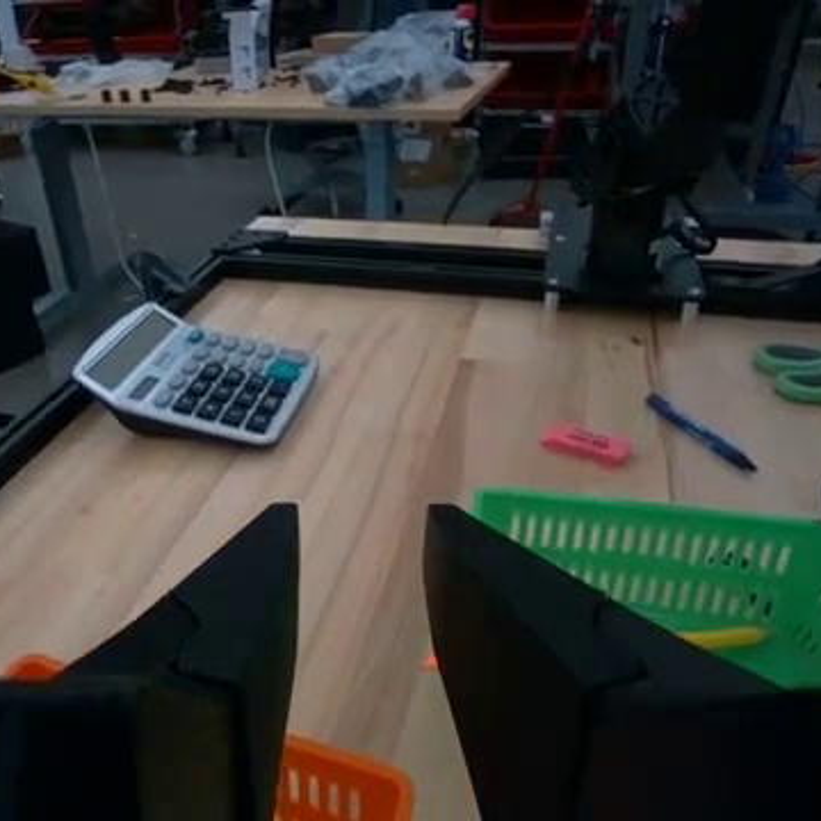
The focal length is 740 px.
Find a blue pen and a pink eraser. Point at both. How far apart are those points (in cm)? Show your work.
Blue pen: pixel (694, 429), depth ~ 45.4 cm
Pink eraser: pixel (571, 441), depth ~ 45.0 cm
Gap in the image plane ~ 7.9 cm
Depth gap = 45.4 - 45.0 = 0.4 cm
Straight-line distance = sqrt(gap in the image plane**2 + depth gap**2) = sqrt(7.9**2 + 0.4**2) = 7.9 cm
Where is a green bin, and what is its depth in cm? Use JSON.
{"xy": [703, 568], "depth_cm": 31.6}
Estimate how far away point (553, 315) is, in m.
0.606
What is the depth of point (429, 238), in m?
0.751
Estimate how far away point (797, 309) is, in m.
0.568
